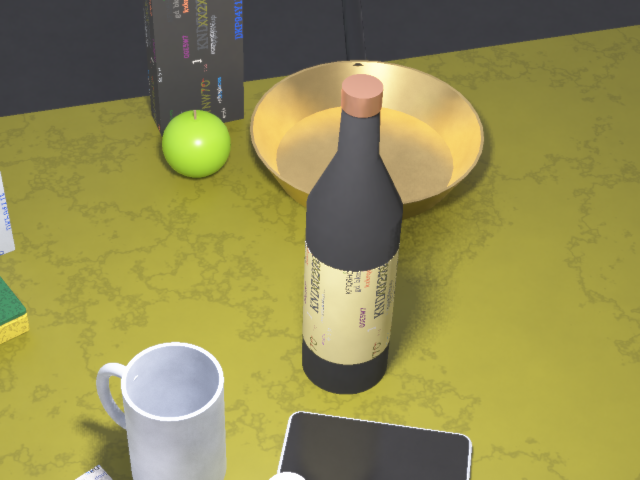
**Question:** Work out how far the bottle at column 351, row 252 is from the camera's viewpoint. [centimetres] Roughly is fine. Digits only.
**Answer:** 95

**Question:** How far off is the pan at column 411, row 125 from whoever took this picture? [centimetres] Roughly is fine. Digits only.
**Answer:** 134

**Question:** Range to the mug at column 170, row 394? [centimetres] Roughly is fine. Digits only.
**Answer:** 100

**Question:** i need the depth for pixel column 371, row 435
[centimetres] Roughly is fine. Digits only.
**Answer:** 103

